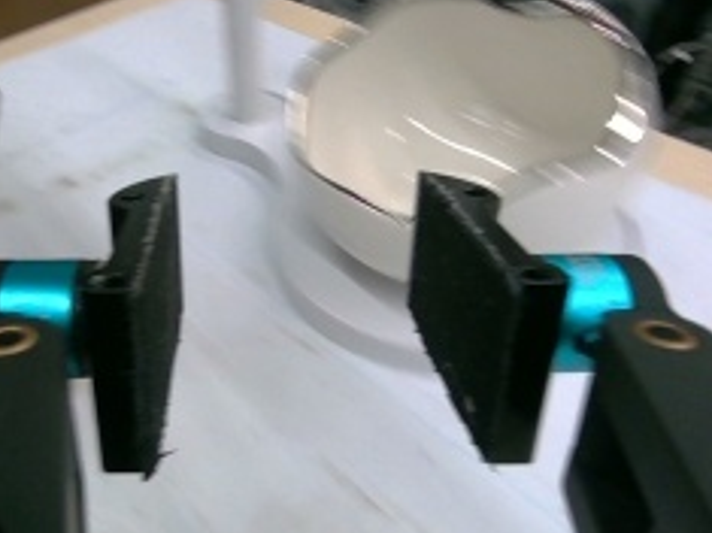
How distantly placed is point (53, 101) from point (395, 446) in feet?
1.135

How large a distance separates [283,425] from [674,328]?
0.636ft

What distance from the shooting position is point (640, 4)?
1420 millimetres

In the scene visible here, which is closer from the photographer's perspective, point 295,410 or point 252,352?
point 295,410

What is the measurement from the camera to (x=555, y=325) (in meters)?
0.083

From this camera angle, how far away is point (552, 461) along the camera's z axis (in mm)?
246

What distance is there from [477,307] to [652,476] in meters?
0.033

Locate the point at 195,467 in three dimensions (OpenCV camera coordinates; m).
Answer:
(-0.059, 0.074, 0.236)

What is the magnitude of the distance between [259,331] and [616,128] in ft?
0.513

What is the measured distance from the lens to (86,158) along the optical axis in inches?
15.06

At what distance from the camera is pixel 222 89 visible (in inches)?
17.53

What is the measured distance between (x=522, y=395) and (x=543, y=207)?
5.77 inches

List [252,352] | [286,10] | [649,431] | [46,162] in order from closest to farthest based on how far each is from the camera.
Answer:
[649,431] < [252,352] < [46,162] < [286,10]

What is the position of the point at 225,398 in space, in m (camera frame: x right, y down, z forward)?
(-0.052, 0.053, 0.259)

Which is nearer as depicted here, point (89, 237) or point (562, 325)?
point (562, 325)

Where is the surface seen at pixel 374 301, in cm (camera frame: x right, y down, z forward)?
(0.6, 1.5, 28.3)

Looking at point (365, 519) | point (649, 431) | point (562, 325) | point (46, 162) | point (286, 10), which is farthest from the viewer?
point (286, 10)

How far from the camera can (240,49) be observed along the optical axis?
1.178ft

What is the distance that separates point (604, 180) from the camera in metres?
0.228

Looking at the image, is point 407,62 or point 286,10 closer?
point 407,62

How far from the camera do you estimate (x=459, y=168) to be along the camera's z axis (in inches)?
12.45

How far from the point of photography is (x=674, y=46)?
152.8 centimetres

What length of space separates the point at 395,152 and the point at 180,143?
0.151 m
